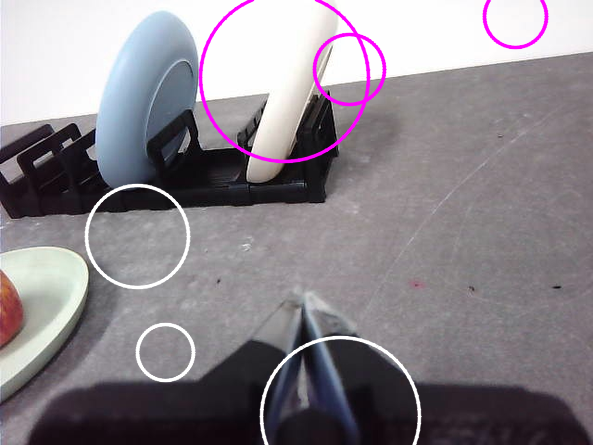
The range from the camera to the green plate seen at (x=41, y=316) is 34.9 cm.
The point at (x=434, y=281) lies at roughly 29.7 cm from the camera.
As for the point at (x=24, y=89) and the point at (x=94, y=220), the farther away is the point at (x=24, y=89).
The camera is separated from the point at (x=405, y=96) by 62.3 cm.
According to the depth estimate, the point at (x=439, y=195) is 38.9 cm from the camera.
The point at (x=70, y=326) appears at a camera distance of 31.5 cm.
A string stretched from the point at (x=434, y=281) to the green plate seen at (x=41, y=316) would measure 31.7 cm.
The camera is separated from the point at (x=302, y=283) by 32.2 cm.
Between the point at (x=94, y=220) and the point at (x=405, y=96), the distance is 45.6 cm.
